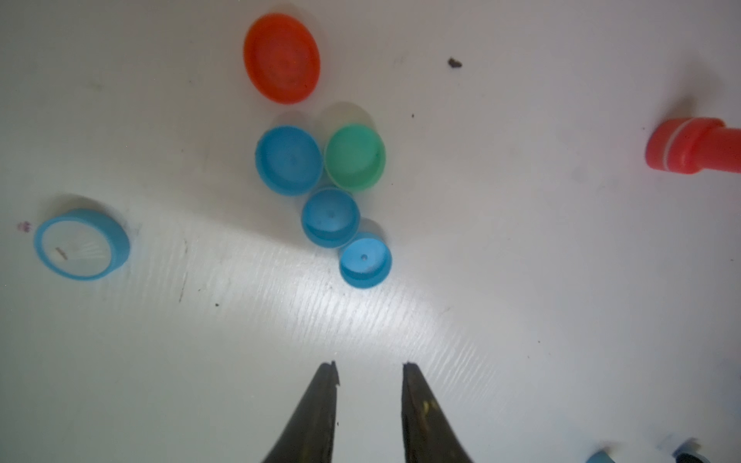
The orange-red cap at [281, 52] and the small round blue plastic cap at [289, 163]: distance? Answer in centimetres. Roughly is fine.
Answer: I'd say 4 centimetres.
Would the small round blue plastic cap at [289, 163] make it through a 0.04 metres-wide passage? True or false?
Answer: True
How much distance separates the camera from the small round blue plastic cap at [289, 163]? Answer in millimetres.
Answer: That's 108 millimetres.
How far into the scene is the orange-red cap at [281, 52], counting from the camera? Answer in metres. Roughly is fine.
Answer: It's 0.10 metres away.
